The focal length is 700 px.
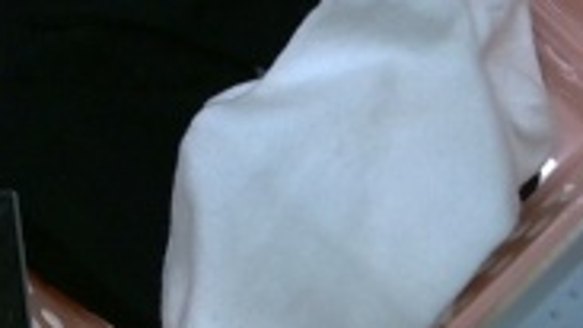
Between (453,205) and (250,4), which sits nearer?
(453,205)

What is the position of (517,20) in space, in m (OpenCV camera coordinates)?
(0.069, -0.044, 0.212)

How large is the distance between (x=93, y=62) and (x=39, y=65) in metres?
0.017

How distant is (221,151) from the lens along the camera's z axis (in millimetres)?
179

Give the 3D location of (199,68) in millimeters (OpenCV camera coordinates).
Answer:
(-28, -29, 213)

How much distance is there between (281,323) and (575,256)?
70mm

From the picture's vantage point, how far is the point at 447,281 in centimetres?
17.1

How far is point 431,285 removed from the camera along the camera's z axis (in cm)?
17.1

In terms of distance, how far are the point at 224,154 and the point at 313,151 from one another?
0.023m

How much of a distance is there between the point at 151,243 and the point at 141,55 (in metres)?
0.057

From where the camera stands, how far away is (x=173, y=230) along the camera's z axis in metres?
0.192

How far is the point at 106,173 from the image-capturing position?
8.04 inches

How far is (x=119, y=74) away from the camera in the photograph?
0.688 feet

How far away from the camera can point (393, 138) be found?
0.177 m

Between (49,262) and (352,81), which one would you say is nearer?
(352,81)

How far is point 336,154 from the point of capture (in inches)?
6.96

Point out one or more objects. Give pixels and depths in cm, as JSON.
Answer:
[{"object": "white sock", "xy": [361, 189], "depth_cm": 17.5}]

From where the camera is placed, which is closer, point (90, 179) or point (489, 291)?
point (489, 291)
